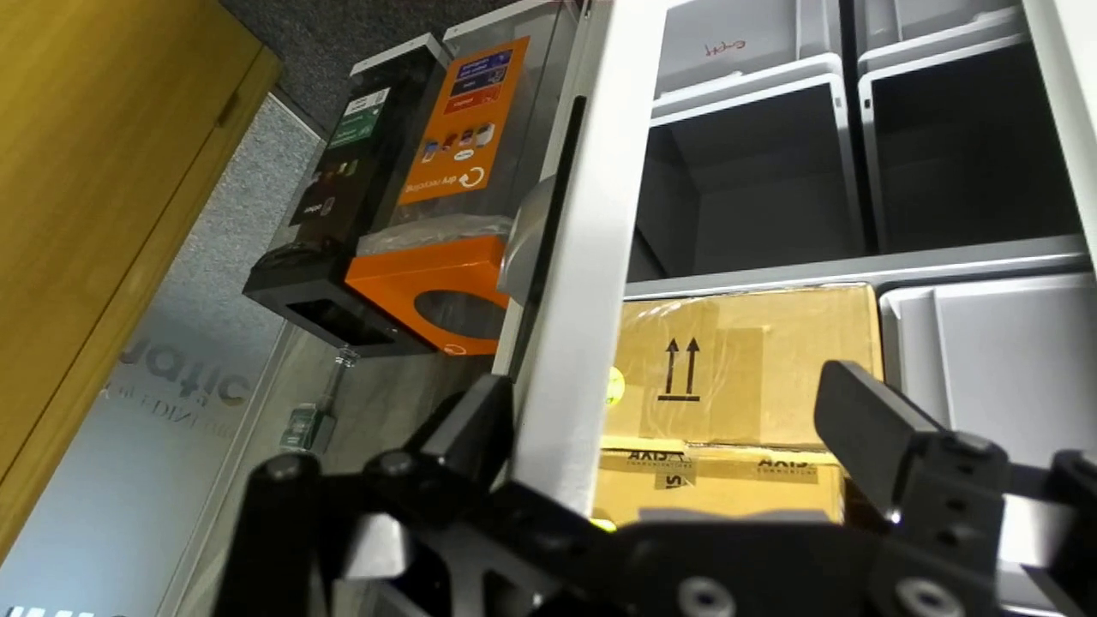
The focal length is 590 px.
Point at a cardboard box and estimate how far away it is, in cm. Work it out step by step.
Pixel: (722, 354)
Edges: (743, 294), (743, 445)
Apparent size = 445 - 294 = 151 px
True size ≈ 18.7 cm
Distance = focal length · true size / apparent size = 590 · 18.7 / 151 = 73.1 cm
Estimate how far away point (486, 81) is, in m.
1.15
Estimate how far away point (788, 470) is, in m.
0.65
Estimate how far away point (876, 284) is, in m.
0.66
